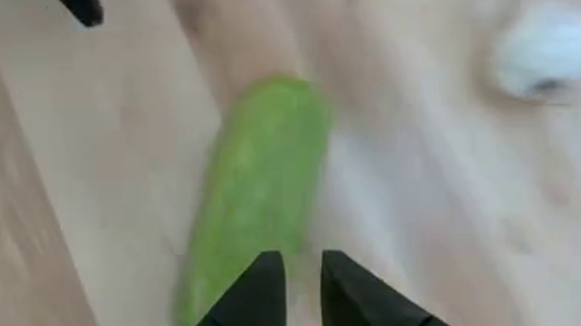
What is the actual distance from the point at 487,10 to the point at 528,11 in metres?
0.039

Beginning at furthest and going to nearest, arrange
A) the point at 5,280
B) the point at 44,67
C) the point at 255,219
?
the point at 44,67 → the point at 5,280 → the point at 255,219

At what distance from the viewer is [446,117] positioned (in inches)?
9.17

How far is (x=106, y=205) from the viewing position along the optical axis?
0.221 metres

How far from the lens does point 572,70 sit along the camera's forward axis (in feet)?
0.672

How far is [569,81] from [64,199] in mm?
219

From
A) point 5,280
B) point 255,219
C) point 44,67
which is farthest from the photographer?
point 44,67

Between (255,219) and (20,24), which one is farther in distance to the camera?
(20,24)

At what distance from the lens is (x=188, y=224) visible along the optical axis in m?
0.220

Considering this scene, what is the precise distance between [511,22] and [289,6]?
96mm

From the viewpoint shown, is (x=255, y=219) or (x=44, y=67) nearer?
(x=255, y=219)

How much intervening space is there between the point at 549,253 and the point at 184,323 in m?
0.160

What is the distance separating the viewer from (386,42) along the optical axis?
24.0 cm

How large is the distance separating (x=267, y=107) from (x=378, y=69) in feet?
0.236

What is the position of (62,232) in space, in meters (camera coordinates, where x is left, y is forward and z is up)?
(0.103, 0.218, -0.031)

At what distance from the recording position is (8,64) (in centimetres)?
23.4

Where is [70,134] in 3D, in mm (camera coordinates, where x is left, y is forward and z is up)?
(103, 228, 13)

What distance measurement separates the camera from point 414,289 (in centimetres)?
21.7

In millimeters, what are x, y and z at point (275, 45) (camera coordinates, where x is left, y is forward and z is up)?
(7, 238, 55)

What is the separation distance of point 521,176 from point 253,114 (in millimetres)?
124

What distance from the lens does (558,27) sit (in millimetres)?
202

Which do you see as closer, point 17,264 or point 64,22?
point 17,264

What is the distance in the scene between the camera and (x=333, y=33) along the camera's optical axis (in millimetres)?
240
